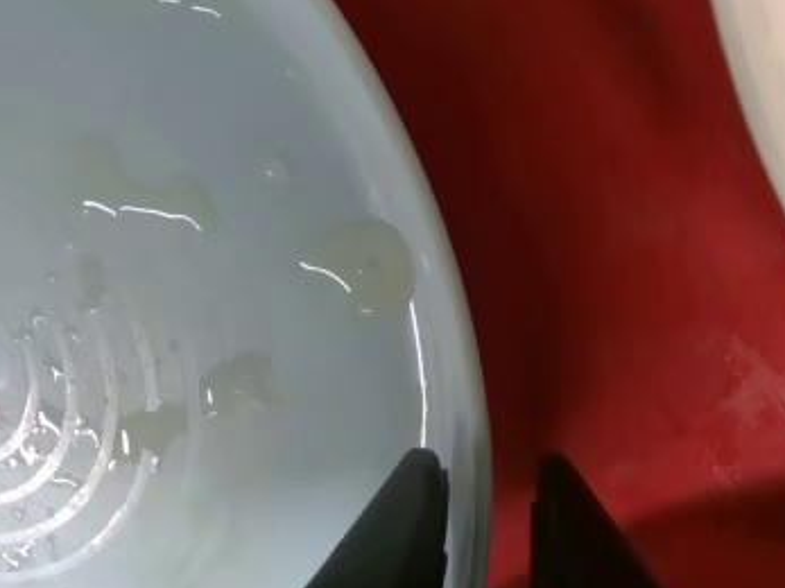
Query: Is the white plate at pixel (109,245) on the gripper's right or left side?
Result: Left, no doubt.
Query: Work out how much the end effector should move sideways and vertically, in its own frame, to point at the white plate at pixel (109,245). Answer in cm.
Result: The gripper should go 5.7 cm left and 2.1 cm up.
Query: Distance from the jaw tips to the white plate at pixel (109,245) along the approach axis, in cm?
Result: It's 2.7 cm.
